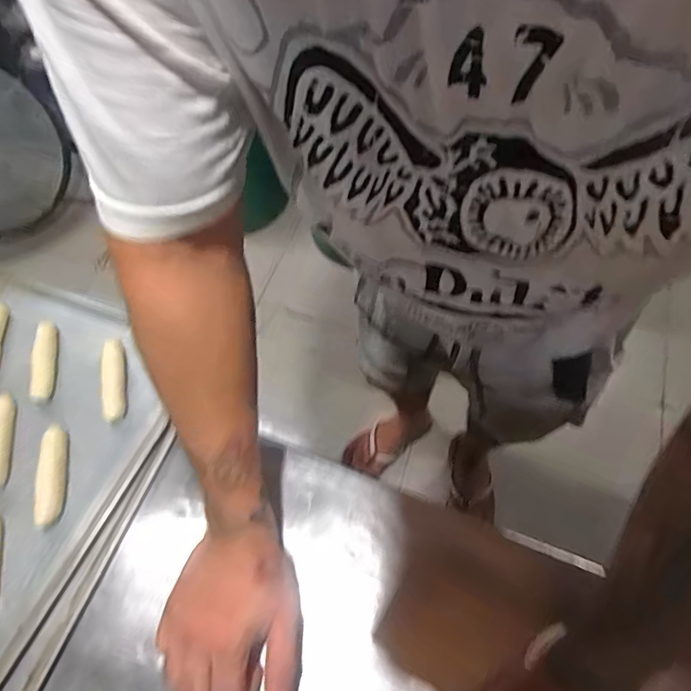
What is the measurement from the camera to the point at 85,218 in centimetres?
184.5

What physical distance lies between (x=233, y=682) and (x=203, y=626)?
4.4 cm

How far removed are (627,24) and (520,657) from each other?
41.5cm

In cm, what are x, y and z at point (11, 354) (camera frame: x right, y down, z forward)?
(-37.4, 1.0, 55.6)

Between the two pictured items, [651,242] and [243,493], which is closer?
[651,242]

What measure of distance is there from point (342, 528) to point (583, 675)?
0.692 ft

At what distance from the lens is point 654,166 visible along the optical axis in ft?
0.674

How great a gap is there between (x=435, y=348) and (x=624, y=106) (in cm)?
51.0

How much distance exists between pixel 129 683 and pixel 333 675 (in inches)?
6.67

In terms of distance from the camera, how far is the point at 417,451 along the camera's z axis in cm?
130.0

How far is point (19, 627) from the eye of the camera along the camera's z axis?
41.5 centimetres

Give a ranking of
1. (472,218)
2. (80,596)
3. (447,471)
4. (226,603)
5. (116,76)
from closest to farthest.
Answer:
(116,76), (472,218), (226,603), (80,596), (447,471)

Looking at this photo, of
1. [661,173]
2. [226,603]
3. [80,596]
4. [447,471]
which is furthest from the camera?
[447,471]

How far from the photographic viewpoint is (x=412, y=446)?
1.303m

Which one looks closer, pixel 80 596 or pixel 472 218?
pixel 472 218

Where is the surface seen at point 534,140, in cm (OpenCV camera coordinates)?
(8.5, -9.2, 22.3)

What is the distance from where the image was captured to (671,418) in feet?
4.184

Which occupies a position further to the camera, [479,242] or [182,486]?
[182,486]

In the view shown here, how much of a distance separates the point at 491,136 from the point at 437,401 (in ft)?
3.184

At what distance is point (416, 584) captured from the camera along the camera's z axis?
0.431 m

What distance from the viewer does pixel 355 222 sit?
12.15 inches

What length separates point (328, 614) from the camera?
42.3 cm

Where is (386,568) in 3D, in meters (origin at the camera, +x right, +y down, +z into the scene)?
(0.036, 0.198, 0.440)
